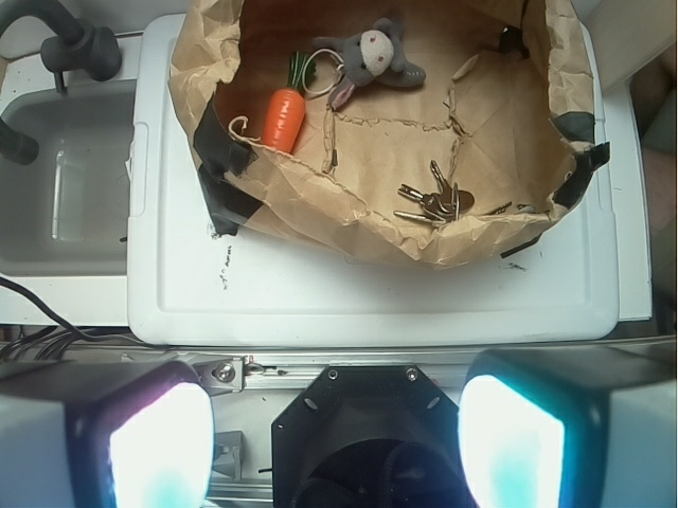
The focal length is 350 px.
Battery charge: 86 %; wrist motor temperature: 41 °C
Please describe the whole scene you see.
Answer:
An open brown paper bag with black tape on its edges rests on a white plastic lid, and inside it are an orange toy carrot, a grey plush animal with a ring and some keys. A grey sink with a dark tap is on the left. Along the bottom are parts of my gripper, with two brightly lit fingers and a black plate between them.
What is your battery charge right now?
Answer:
86 %
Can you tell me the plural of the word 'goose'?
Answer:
Geese
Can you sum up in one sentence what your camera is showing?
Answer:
A brown paper bag holding a few small objects sits on a white plastic surface beside a sink, with a gripper's glowing fingers in the foreground.
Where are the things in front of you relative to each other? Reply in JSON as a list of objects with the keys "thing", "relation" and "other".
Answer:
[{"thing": "toy carrot", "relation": "in", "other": "brown paper bag"}, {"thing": "grey plush toy", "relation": "in", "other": "brown paper bag"}, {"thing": "keys", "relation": "in", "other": "brown paper bag"}, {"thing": "brown paper bag", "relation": "on", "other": "white plastic lid"}, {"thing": "white plastic lid", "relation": "next to", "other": "grey sink"}]
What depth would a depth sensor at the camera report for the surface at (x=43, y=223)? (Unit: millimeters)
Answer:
362 millimeters
